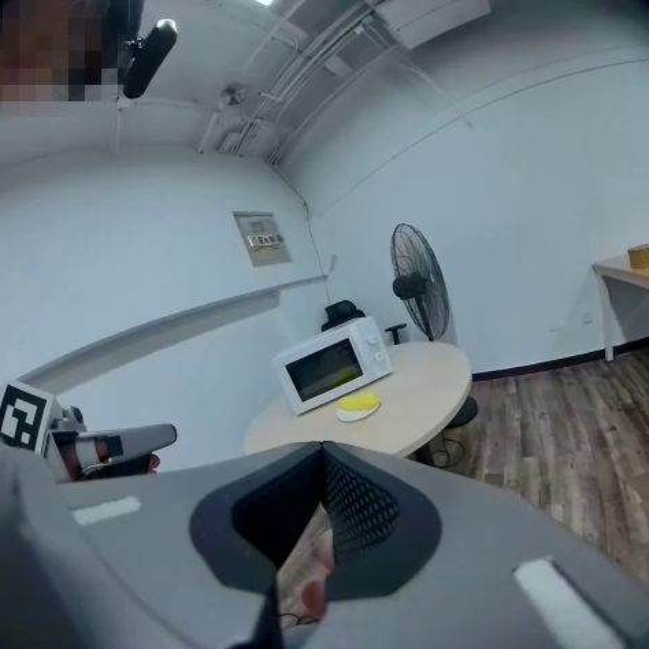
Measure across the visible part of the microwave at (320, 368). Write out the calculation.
Actual size ≈ 43.3 cm
Endpoints: (283, 385), (383, 342)
Apparent size = √((383 - 283)² + (385 - 342)²) = 109 px
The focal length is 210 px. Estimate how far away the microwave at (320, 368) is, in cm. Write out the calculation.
Depth = focal length · actual size / apparent size = 210 · 43.3 / 109 = 83.4 cm
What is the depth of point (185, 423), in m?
1.17
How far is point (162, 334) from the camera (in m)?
1.17
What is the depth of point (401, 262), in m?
1.28
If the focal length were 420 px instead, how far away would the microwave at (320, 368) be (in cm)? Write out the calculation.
Depth = focal length · actual size / apparent size = 420 · 43.3 / 109 = 166.8 cm
